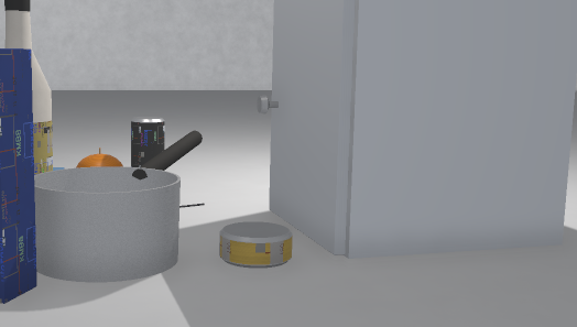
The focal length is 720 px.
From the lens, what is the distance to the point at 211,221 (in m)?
1.018

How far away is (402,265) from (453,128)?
0.178m

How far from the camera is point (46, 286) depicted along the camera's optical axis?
71.8 centimetres

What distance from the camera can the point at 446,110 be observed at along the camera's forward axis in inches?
34.25

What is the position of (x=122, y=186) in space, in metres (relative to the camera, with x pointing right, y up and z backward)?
(-0.207, -0.029, -0.888)

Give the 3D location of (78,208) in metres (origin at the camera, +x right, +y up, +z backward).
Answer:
(-0.214, -0.046, -0.723)

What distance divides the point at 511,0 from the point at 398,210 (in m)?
0.286

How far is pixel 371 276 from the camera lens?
31.15 inches

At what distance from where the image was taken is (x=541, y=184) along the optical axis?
0.931 metres

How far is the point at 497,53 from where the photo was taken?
0.881 m

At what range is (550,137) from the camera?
92.4cm

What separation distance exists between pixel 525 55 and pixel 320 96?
0.254m

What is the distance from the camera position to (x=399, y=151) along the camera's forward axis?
857mm
